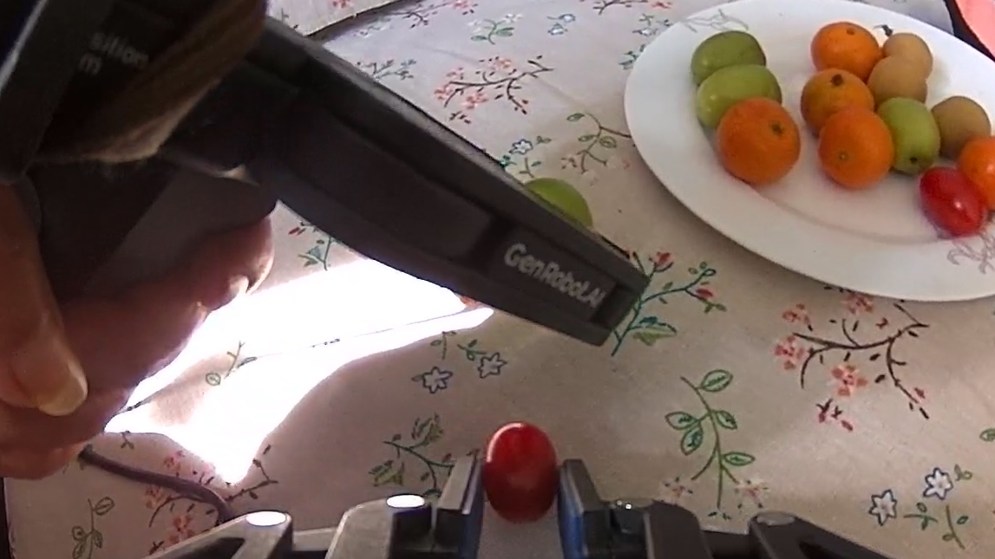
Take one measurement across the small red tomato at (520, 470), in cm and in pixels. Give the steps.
True size ≈ 2.2 cm
Edges: (520, 422), (520, 523)
Apparent size = 523 - 422 = 101 px
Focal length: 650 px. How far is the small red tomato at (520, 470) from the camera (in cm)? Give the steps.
Distance from the camera = focal length × true size / apparent size = 650 × 2.2 / 101 = 14.2 cm
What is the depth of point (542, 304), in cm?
11.8
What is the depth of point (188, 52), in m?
0.066
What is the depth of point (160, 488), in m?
0.202
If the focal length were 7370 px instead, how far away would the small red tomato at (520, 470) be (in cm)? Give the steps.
Distance from the camera = focal length × true size / apparent size = 7370 × 2.2 / 101 = 160.5 cm
